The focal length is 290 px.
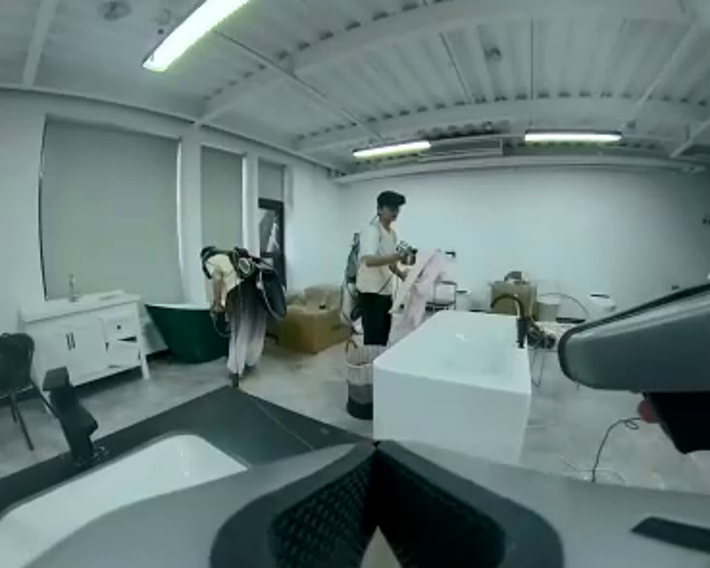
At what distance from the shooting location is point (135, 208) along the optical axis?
275.1 centimetres

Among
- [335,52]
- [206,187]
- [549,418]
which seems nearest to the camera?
[549,418]

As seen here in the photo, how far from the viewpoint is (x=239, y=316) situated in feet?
7.944

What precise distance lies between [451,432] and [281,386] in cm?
158.4

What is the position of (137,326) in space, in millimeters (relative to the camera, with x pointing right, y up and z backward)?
(-2002, -360, -2319)

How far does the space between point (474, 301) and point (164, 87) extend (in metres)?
5.274

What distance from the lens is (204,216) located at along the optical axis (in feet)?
11.607

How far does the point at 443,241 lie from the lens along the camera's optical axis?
195.20 inches

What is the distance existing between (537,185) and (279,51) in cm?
409.5

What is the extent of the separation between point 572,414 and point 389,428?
1.495 m

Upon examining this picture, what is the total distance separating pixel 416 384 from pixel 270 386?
5.036 ft

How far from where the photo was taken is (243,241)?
4.113 m

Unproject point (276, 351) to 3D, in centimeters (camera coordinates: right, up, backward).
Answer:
(-91.1, -76.7, -322.6)

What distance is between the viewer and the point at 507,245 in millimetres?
4457

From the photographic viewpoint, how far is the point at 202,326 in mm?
2710

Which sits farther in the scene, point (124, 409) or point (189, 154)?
point (189, 154)

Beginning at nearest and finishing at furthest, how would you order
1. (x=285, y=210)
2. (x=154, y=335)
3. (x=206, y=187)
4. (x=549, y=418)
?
(x=549, y=418), (x=154, y=335), (x=206, y=187), (x=285, y=210)

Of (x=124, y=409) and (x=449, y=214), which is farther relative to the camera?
(x=449, y=214)

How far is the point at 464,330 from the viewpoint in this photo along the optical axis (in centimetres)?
230.5

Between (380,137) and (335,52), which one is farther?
(380,137)

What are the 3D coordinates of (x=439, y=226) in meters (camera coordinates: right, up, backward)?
(1.480, 1.030, -4.960)

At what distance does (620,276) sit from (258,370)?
17.441ft

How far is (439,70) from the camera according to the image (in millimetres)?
2512
